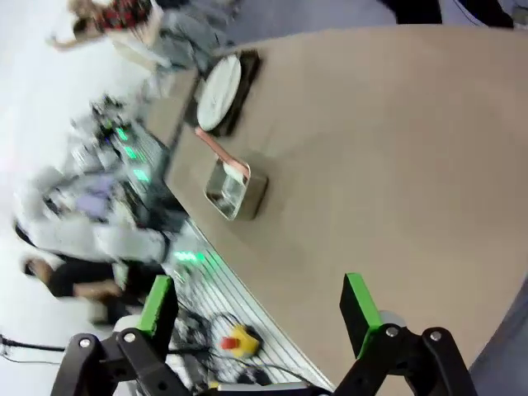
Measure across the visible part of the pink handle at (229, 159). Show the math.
True span: about 15.0 cm
Edges: (195, 130), (248, 175)
Apparent span = sqrt((248 - 195)^2 + (175 - 130)^2) = 70 px
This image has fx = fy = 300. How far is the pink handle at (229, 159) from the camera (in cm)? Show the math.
Distance from the camera = focal length * true span / apparent span = 300 * 15.0 / 70 = 64.3 cm
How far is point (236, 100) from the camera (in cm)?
81.2
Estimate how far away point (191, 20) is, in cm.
157.2
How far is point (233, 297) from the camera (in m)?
0.918
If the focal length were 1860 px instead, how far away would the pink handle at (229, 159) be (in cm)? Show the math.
Distance from the camera = focal length * true span / apparent span = 1860 * 15.0 / 70 = 398.6 cm
